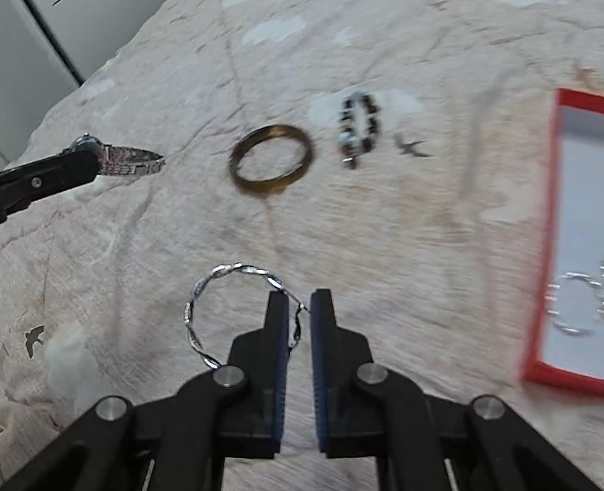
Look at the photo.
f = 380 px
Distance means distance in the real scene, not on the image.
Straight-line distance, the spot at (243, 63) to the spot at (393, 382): 0.47 m.
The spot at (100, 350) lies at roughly 0.28 m from the camera.
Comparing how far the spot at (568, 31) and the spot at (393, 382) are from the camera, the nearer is the spot at (393, 382).
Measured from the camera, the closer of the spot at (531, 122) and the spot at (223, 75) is the spot at (531, 122).
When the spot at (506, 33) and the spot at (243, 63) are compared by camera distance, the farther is the spot at (243, 63).
